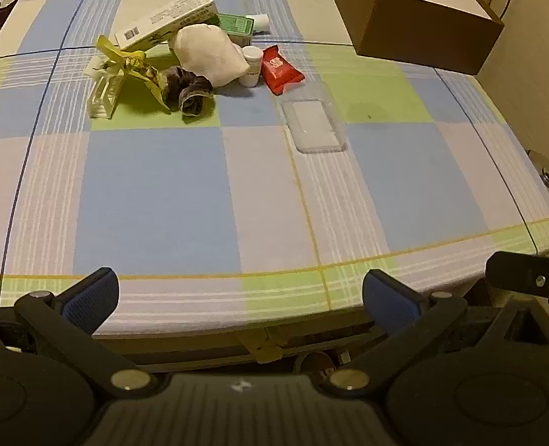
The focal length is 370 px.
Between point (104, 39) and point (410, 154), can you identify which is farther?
point (410, 154)

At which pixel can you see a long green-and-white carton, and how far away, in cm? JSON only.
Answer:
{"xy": [165, 19], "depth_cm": 37.5}

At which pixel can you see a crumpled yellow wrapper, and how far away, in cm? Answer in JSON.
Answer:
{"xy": [131, 64], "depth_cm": 35.7}

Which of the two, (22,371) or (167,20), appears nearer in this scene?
(22,371)

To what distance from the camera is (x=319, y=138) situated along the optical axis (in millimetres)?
414

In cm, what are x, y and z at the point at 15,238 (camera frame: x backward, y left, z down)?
(-29.1, 24.1, 2.1)

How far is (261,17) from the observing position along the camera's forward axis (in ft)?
1.591

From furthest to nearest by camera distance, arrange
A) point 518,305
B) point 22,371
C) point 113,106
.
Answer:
point 113,106 > point 518,305 > point 22,371

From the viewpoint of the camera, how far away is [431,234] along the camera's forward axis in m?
0.377

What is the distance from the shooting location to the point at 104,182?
13.40 inches

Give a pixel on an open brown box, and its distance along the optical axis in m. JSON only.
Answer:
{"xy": [425, 19], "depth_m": 0.460}

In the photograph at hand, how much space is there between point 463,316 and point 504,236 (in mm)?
381

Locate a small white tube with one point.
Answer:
[261, 22]

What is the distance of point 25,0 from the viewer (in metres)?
0.474

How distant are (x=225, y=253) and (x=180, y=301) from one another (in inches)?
2.33

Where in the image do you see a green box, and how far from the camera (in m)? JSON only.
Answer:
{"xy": [235, 26], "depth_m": 0.420}

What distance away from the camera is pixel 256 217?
0.352 meters

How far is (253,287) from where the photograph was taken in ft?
1.040

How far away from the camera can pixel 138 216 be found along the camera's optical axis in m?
0.330

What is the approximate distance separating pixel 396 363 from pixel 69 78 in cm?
48.8

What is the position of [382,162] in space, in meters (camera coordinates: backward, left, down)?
(-0.417, -0.126, -0.068)

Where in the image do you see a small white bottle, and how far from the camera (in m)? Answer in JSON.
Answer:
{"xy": [250, 64], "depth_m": 0.412}

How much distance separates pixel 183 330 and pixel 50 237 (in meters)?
0.150
